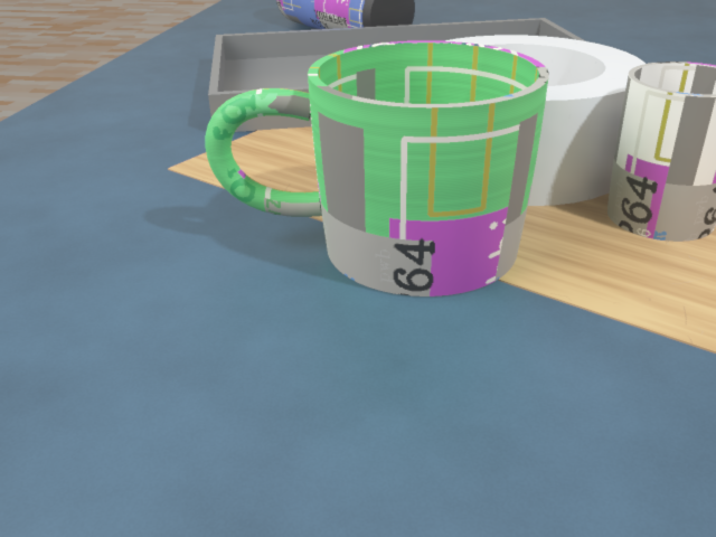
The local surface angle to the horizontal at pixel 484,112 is 89 degrees.
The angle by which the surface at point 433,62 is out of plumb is 1 degree.
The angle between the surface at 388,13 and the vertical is 0 degrees.
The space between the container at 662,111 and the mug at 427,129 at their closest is 41mm.
